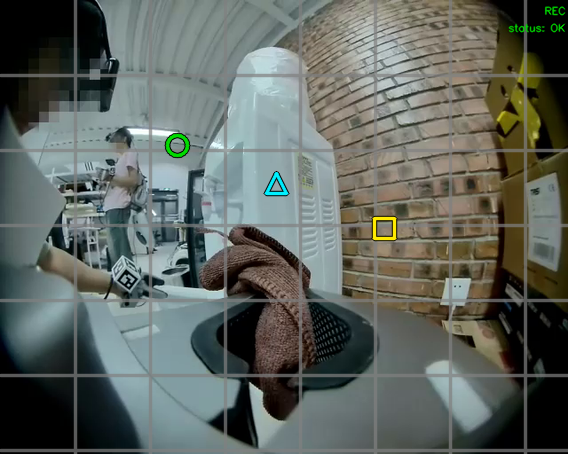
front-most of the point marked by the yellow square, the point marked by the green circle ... point marked by the yellow square
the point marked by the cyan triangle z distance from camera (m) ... 0.194
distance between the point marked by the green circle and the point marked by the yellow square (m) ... 4.448
